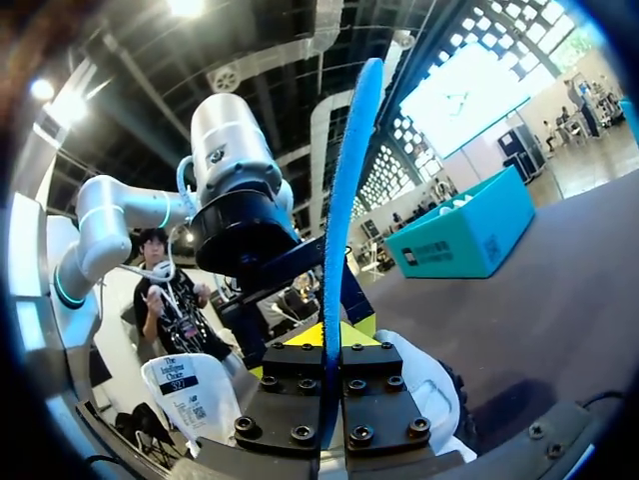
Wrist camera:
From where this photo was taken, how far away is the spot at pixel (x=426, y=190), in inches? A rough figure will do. 258 in
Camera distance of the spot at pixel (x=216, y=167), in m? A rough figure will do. 0.17 m
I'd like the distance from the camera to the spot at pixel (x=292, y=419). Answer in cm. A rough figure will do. 5 cm
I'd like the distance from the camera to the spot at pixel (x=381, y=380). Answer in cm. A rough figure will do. 7 cm
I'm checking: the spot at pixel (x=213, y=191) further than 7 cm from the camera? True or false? true
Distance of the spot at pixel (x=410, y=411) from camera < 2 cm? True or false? false
